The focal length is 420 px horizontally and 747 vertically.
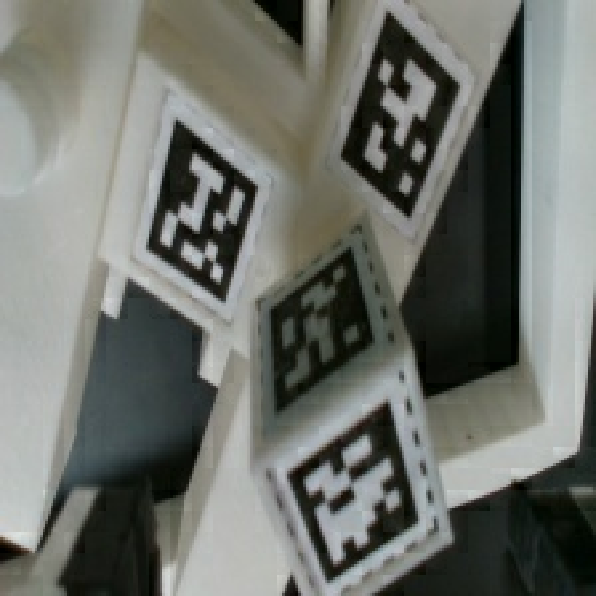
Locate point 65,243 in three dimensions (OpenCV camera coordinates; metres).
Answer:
(-0.056, -0.007, 0.100)

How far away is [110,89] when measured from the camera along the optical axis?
9.2 centimetres

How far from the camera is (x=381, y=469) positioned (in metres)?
0.083

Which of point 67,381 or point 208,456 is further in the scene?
point 208,456

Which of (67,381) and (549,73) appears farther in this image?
(549,73)

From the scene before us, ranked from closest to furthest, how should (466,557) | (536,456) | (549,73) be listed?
(549,73), (536,456), (466,557)

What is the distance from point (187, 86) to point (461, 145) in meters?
0.066

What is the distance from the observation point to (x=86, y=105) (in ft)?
0.304

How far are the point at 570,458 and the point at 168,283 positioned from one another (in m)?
0.268

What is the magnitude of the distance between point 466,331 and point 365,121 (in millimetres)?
160

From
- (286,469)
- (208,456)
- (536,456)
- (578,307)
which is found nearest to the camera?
(286,469)

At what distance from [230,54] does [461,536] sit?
25.3 centimetres

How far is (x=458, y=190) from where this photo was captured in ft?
0.698

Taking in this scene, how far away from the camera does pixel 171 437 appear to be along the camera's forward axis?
24.1 cm

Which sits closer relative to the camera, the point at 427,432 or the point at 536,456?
the point at 427,432

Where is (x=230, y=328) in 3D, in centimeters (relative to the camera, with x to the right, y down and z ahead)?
(-1.9, 0.5, 11.3)

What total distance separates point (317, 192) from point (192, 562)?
8.5 centimetres

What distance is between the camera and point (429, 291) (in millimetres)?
228

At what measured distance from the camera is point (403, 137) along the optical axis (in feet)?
0.338

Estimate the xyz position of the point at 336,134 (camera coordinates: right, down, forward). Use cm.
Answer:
(0.8, -2.2, 10.1)

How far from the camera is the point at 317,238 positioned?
10.8 centimetres

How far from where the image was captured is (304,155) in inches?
4.21

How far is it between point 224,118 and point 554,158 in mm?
156
